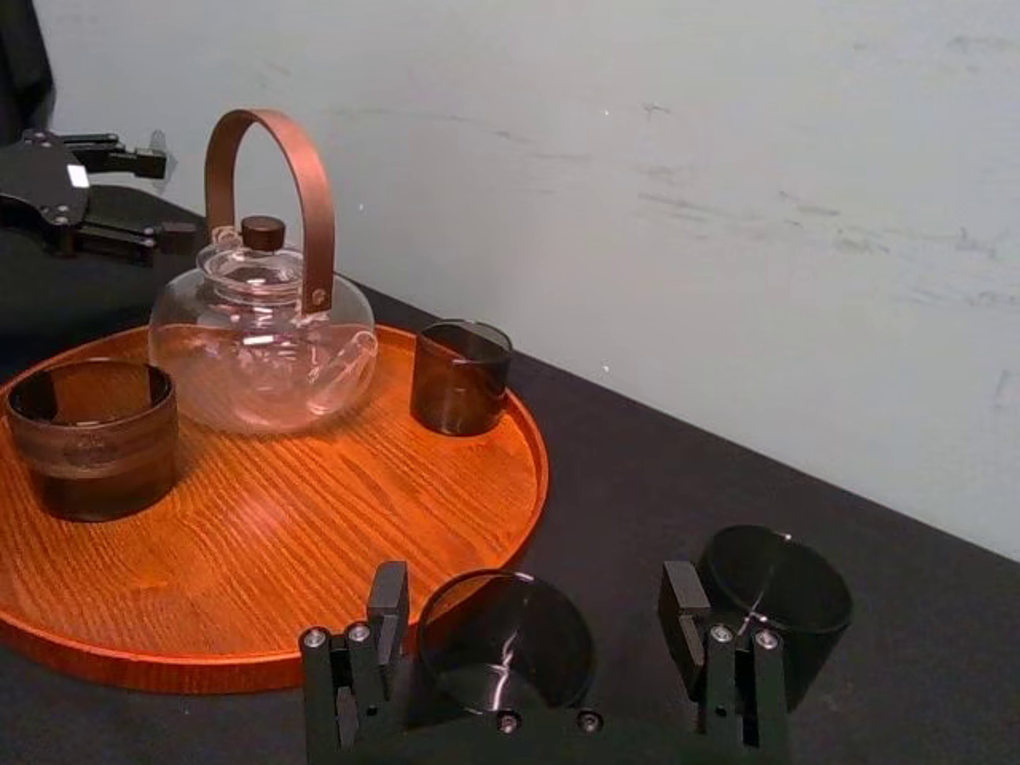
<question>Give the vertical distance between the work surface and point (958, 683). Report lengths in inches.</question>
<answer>0.0in</answer>
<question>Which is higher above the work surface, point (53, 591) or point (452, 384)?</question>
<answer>point (452, 384)</answer>
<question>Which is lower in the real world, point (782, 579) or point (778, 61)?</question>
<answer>point (782, 579)</answer>
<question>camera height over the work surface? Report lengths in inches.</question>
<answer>9.7in</answer>
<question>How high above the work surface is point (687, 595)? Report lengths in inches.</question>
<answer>5.4in</answer>
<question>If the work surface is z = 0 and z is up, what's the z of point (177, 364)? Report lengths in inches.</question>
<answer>1.9in</answer>
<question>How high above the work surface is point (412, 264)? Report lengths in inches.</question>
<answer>1.4in</answer>
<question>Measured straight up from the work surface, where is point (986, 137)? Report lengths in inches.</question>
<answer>9.5in</answer>
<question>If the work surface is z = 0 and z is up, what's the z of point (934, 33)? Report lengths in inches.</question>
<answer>11.4in</answer>
